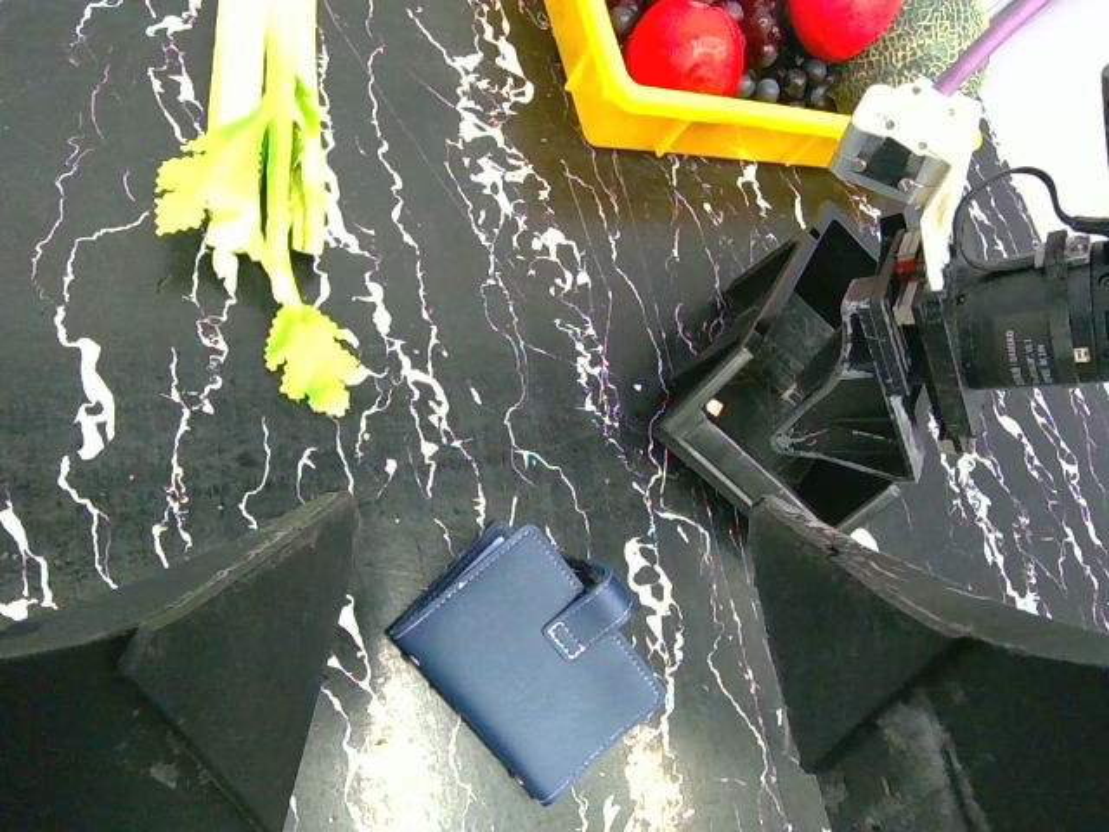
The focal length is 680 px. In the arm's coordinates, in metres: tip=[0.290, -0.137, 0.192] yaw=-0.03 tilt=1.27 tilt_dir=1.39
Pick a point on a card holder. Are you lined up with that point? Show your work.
Card holder: at (513, 633)
Where the gripper would land if it went straight down: (378, 599)
Offset right in the picture: about 0.055 m
Offset up in the picture: about -0.013 m
Picture right, in the arm's axes = (cos(yaw), sin(yaw)) = (cos(-0.03), sin(-0.03)) = (1.000, -0.030)
Picture up, in the arm's axes = (-sin(yaw), cos(yaw)) = (0.030, 1.000)
Move = offset right * picture right + offset up * picture up = 0.055 * (1.000, -0.030) + (-0.013) * (0.030, 1.000) = (0.055, -0.015) m
Goal = tip + move = (0.290, -0.137) + (0.055, -0.015) = (0.345, -0.152) m
Distance to move = sqrt(0.055^2 + (-0.015)^2) = 0.057 m
Lined up (within 0.02 m)? 0.057 >= 0.02, so no
